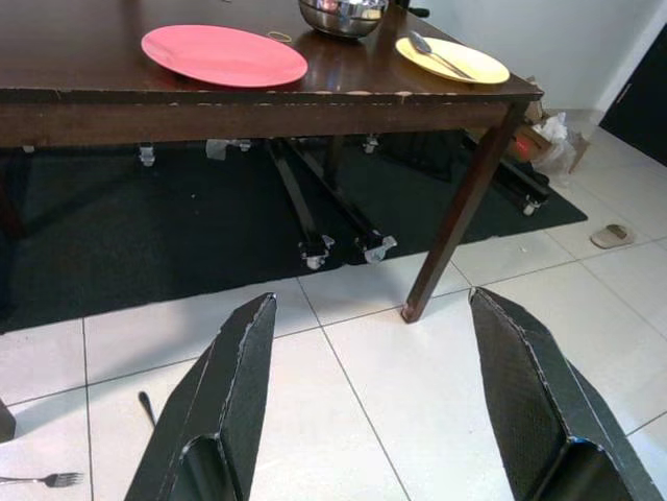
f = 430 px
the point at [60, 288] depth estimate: 96.6 centimeters
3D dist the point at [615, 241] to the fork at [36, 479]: 181.9 centimeters
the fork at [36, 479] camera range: 69.4 centimeters
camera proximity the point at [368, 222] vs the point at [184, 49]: The point at [184, 49]
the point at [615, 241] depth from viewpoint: 158.3 centimeters
